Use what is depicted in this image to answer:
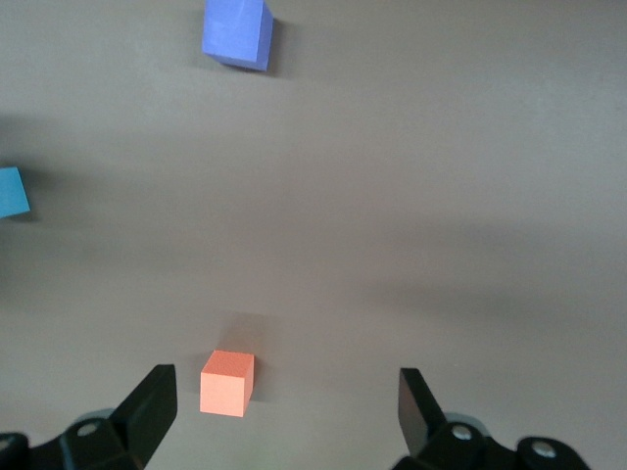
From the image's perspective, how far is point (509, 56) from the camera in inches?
17.20

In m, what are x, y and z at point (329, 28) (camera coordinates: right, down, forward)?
(0.016, -0.243, 0.440)

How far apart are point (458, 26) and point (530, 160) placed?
0.595ft

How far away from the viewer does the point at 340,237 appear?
50.6 centimetres

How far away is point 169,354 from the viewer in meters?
0.570

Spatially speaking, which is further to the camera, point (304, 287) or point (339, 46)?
point (304, 287)

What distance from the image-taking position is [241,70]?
457 millimetres

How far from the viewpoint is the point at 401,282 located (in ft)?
1.701

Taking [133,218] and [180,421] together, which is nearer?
[133,218]

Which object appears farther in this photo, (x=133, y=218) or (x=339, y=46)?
(x=133, y=218)

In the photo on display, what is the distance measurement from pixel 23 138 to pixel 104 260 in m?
0.189

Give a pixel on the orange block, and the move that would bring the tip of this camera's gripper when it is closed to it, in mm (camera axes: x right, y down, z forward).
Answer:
(226, 384), offset (-109, 140, 345)

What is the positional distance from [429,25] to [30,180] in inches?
21.60

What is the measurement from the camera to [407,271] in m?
0.514

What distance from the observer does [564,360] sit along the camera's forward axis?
0.536m

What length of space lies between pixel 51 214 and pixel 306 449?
518 mm

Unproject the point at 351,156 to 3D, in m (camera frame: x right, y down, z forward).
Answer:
(0.044, -0.101, 0.477)

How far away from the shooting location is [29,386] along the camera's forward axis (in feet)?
1.962
